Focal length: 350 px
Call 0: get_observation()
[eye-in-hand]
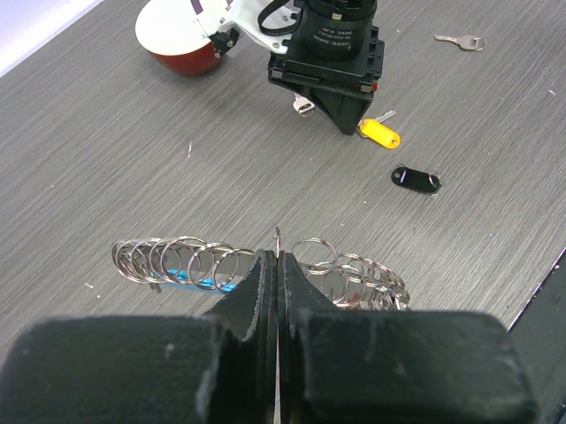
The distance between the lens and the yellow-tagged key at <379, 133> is 38.6 cm.
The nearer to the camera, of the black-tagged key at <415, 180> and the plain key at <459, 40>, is the black-tagged key.
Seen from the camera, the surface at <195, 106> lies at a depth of 44.1 cm.
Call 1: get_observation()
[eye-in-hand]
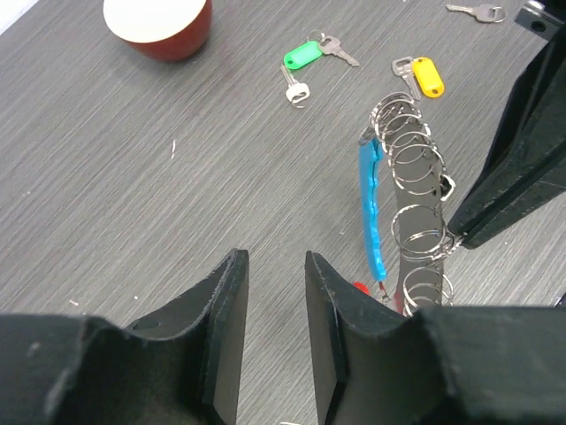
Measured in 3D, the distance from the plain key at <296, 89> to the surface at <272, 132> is 5.5 cm.
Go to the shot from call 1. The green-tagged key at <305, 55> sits 38.0 cm from the camera.
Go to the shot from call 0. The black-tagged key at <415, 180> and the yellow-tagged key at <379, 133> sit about 6.8 cm from each other.
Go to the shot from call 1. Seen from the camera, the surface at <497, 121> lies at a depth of 33.4 cm.
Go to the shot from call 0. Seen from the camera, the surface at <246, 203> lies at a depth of 38.1 cm.
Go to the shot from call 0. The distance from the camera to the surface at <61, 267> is 37.8 cm.
